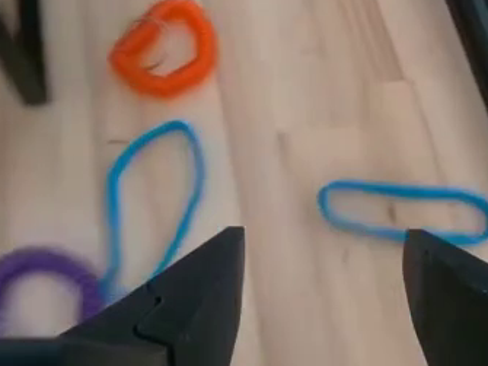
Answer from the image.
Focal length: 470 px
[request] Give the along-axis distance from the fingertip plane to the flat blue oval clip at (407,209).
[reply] Approximately 9.6 centimetres.
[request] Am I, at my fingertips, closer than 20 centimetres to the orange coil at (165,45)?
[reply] Yes.
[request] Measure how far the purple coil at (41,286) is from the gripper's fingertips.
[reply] Approximately 12.9 centimetres.
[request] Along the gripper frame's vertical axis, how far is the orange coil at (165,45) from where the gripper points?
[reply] Up 3.0 centimetres.
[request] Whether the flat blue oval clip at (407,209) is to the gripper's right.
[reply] Yes.
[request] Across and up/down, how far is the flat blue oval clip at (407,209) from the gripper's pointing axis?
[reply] Right 4.2 centimetres and down 3.8 centimetres.
